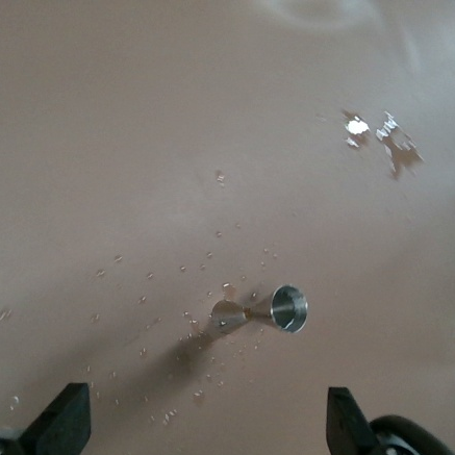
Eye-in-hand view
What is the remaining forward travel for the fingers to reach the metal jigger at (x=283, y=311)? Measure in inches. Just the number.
9.3

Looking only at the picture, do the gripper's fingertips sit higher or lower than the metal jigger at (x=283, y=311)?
lower

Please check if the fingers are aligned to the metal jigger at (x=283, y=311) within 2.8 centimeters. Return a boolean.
false

